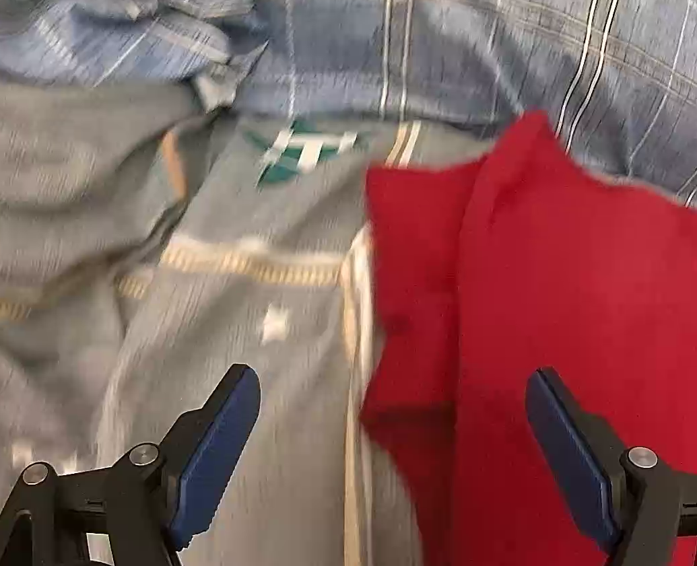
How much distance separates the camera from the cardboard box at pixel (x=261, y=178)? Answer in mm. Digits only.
not in view

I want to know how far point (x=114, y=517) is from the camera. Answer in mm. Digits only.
58

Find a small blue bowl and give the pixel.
small blue bowl not visible

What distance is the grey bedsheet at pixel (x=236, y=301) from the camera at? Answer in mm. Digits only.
175

